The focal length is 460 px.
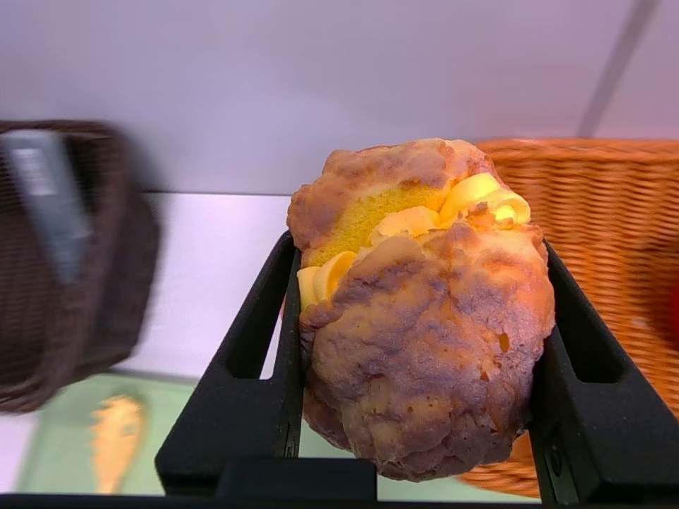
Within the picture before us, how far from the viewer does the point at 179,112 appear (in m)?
0.331

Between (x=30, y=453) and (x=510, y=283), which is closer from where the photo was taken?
(x=510, y=283)

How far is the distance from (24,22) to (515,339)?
0.322 m

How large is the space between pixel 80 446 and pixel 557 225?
40.0cm

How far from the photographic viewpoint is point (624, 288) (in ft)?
1.025

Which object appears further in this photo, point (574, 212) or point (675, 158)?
point (574, 212)

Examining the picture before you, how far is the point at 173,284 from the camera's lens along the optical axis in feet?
1.326

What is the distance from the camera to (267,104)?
1.014 ft

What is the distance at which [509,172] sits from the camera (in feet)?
0.983

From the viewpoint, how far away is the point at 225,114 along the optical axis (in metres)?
0.326

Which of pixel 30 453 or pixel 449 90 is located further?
pixel 30 453

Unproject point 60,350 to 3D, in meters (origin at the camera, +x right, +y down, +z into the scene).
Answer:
(-0.168, 0.058, 0.286)

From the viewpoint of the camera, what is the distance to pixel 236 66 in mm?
282

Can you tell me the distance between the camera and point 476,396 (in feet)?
0.290

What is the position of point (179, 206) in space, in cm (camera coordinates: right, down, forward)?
(-14.7, -4.5, 43.5)

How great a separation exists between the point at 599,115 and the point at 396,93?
4.69 inches

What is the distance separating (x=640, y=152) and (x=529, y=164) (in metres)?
0.063

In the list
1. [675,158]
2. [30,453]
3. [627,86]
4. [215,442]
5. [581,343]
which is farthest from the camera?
[30,453]

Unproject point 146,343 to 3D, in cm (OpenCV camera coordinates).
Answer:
(-15.8, 7.3, 38.7)

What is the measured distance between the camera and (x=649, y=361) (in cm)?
29.2

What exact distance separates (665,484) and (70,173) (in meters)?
0.388

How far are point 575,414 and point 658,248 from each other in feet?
1.001

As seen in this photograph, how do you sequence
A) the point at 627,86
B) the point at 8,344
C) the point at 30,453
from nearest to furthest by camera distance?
the point at 627,86 < the point at 30,453 < the point at 8,344
